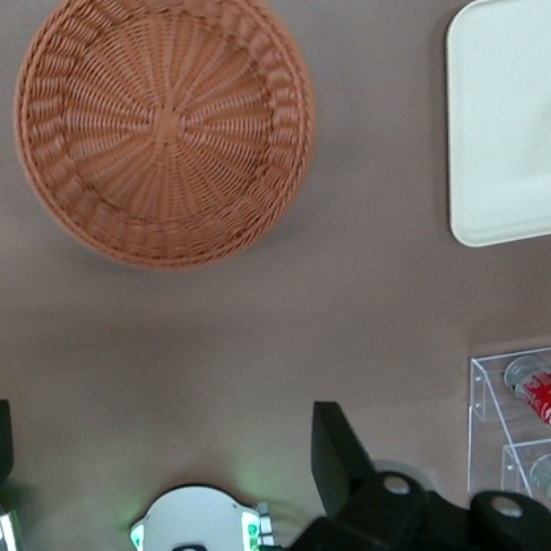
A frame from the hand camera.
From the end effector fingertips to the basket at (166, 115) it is 41.8 centimeters.
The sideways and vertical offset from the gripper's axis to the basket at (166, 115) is 2.5 centimeters left and 12.4 centimeters up.
